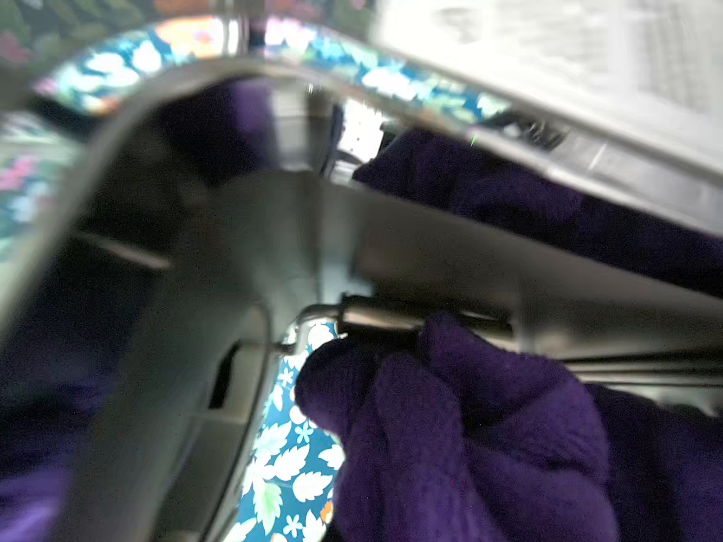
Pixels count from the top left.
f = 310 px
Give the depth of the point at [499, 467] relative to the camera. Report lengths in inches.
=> 2.4
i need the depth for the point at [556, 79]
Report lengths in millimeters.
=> 45
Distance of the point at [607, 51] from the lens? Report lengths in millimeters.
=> 47
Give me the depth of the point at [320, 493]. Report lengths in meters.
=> 0.079
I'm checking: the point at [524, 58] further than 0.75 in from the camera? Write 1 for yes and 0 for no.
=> 1
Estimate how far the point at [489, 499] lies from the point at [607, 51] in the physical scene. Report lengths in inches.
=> 3.1
